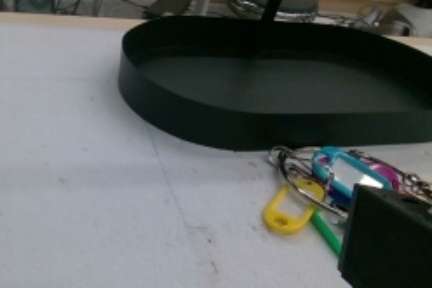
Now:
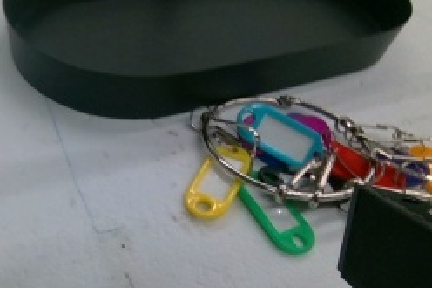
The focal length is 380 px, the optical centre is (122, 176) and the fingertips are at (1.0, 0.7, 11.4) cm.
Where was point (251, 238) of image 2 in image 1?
[322, 255]
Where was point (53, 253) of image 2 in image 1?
[150, 236]
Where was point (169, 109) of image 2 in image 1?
[250, 144]
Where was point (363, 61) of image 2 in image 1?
[427, 135]
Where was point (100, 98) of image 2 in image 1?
[194, 125]
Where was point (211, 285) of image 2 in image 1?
[286, 285]
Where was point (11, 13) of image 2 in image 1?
[127, 50]
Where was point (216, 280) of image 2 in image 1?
[291, 282]
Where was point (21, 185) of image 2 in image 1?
[124, 181]
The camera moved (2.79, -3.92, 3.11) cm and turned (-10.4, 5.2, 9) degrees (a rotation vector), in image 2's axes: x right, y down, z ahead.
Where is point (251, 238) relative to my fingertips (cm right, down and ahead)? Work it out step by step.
Match in image 1: (322, 255)
Lens distortion: small
Without the rotation = (322, 255) rotated by (10.4, -5.2, -9) degrees = (282, 156)
Disparity in y = 156 - 238 = -82 px
Pixels from centre = 156 - 176 = -20 px
Depth = (focal length * move down - pixels from centre * move ahead) / disparity = (380 * (-3.92) - (-20) * 3.11) / (-82) = (-1489.6 - (-62.2)) / (-82) = -1427.4 / (-82) = 17.4 cm
Right of the camera = (x - centre x) * depth / focal length = (251 - 122) * 17.4 / 380 = 5.9 cm
Down from the camera = (y - centre y) * depth / focal length = (238 - 176) * 17.4 / 380 = 2.8 cm
From the fingertips = (right, down, depth) - fingertips = (5.9, 2.8, 17.4) - (1.0, 0.7, 11.4) = (4.9, 2.1, 6.0) cm
Between the fingers? no
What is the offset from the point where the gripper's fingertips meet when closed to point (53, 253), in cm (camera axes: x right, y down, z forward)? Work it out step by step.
Match in image 1: (150, 236)
Lens distortion: small
Without the rotation = (150, 236) rotated by (10.4, -5.2, -9) degrees = (119, 164)
Disparity in y = 164 - 253 = -89 px
Pixels from centre = 164 - 176 = -12 px
Depth = (focal length * move down - pixels from centre * move ahead) / disparity = (380 * (-3.92) - (-12) * 3.11) / (-89) = (-1489.6 - (-37.32)) / (-89) = -1452.28 / (-89) = 16.3 cm
Right of the camera = (x - centre x) * depth / focal length = (53 - 122) * 16.3 / 380 = -3.0 cm
Down from the camera = (y - centre y) * depth / focal length = (253 - 176) * 16.3 / 380 = 3.3 cm
From the fingertips = (right, down, depth) - fingertips = (-3.0, 3.3, 16.3) - (1.0, 0.7, 11.4) = (-4.0, 2.6, 4.9) cm
Between the fingers? no
